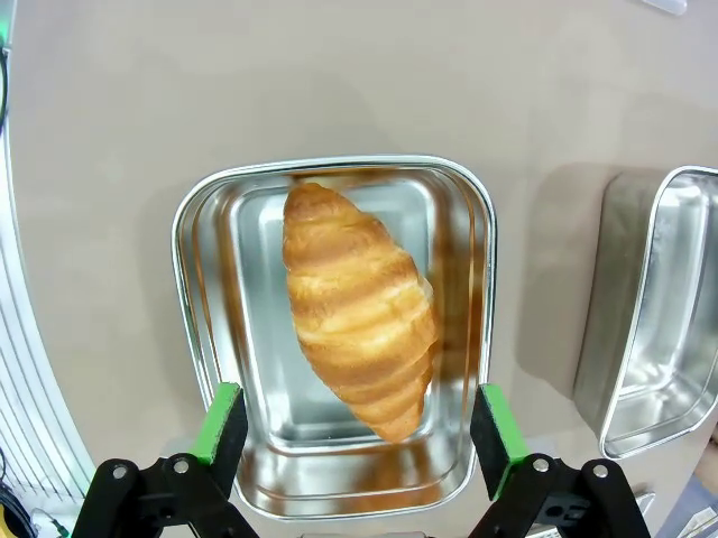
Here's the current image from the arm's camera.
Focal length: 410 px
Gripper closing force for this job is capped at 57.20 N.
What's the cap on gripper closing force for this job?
The gripper closing force is capped at 57.20 N.
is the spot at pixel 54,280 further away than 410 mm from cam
No.
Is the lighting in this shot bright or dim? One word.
Bright
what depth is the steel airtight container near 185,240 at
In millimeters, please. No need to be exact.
151 mm or so.
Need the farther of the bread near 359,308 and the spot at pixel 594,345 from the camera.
I think the spot at pixel 594,345.
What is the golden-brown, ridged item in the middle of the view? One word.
Croissant
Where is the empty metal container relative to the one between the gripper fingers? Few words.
To its right
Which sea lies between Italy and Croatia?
The Adriatic Sea
